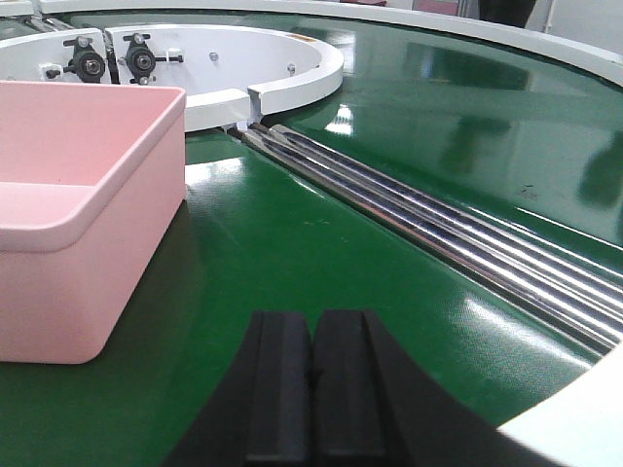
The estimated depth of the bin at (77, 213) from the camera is 24 centimetres.
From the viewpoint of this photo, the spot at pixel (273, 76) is 103 centimetres away.
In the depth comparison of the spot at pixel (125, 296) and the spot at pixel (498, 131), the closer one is the spot at pixel (125, 296).
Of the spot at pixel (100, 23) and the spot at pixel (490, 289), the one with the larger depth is the spot at pixel (100, 23).
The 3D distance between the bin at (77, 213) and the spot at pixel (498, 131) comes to 56 centimetres.
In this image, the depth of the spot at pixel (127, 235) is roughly 31 centimetres.
